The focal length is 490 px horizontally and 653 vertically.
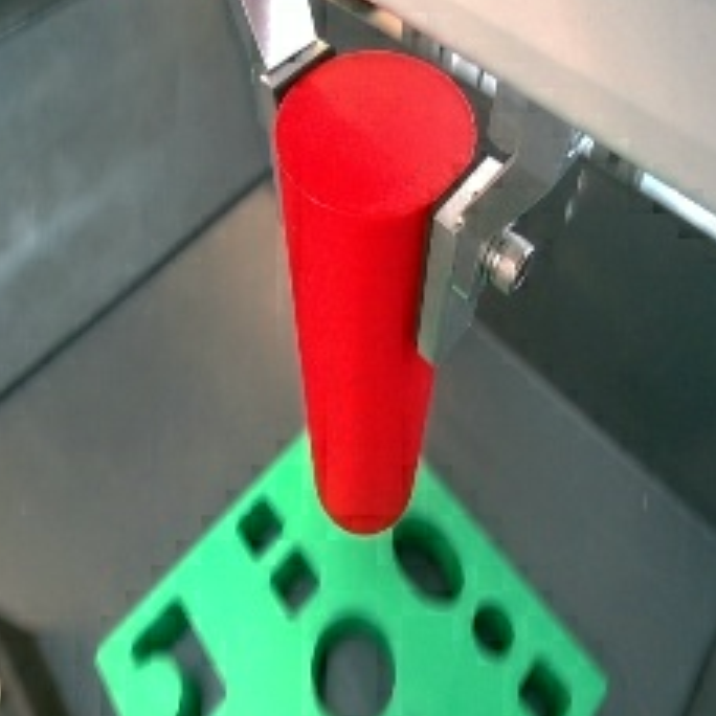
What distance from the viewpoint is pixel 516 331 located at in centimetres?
45.8

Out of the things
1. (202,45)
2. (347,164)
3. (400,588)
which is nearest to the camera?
(347,164)

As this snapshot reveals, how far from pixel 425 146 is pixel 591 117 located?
51mm

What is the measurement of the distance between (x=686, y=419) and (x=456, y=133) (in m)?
0.346

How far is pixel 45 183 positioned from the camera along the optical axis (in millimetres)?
466

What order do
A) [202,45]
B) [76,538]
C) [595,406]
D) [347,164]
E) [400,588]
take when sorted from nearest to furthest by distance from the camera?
[347,164] < [400,588] < [76,538] < [595,406] < [202,45]

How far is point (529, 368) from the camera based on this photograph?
0.465m

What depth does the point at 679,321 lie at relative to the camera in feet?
1.136

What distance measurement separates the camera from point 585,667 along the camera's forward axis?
0.307 m

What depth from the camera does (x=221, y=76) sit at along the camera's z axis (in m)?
0.549

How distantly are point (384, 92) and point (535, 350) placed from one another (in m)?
0.362

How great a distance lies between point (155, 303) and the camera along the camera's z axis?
1.648 feet

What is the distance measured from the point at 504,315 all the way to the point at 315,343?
0.349m

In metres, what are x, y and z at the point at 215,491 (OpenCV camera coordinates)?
(-0.122, 0.085, 0.412)

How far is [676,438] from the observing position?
0.385 metres

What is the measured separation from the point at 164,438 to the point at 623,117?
16.92 inches

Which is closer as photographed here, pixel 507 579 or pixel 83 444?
pixel 507 579

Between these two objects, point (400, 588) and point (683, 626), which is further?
point (683, 626)

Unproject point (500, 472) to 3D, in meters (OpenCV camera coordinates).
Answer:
(0.121, 0.073, 0.419)

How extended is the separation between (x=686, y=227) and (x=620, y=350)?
0.299 feet

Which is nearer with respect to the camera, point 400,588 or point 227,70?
point 400,588

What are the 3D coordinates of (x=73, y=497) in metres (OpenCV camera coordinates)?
(-0.244, 0.090, 0.409)

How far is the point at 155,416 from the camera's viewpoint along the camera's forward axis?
0.444 meters
